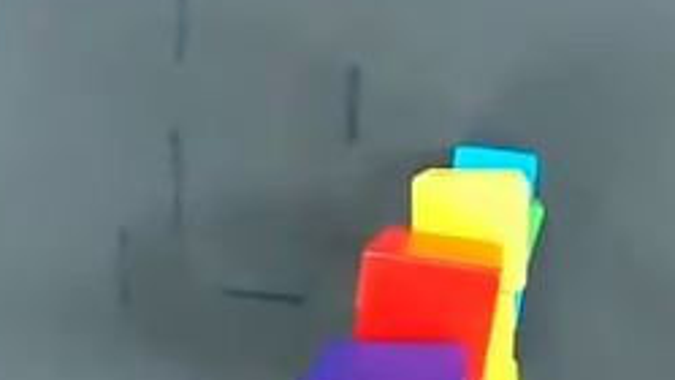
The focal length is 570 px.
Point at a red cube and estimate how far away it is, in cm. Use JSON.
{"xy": [426, 289], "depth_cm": 12.4}
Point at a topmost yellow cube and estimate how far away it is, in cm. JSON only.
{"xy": [456, 202], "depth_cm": 14.9}
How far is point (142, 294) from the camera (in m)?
0.265
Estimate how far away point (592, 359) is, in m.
0.233
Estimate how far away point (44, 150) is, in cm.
26.7
